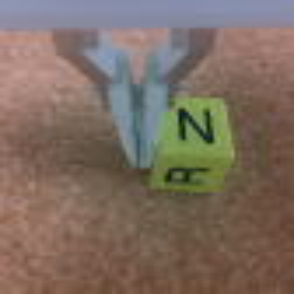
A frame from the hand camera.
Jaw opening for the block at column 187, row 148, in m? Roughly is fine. Maybe 0.04 m.
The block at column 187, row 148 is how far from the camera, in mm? The block at column 187, row 148 sits about 176 mm away.
